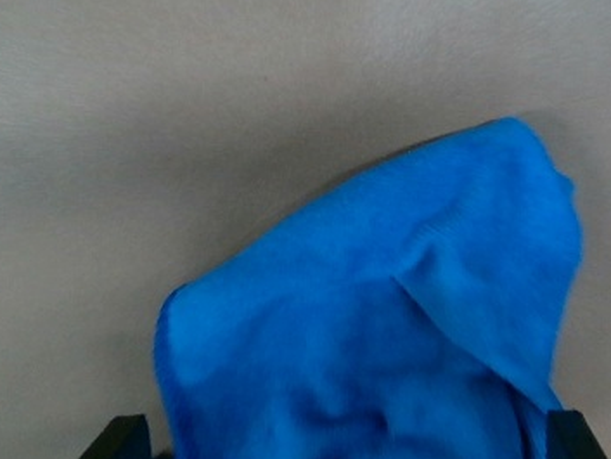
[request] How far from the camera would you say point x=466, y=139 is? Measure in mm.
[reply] Estimated at 172 millimeters.
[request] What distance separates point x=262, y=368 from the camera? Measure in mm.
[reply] About 187 millimeters from the camera.
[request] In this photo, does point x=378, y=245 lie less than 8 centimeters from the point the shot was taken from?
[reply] No
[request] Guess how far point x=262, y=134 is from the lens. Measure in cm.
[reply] Looks like 18.7 centimeters.
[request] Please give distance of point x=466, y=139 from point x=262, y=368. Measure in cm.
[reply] My estimate is 8.2 centimeters.
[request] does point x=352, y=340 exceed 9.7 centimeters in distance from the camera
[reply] Yes
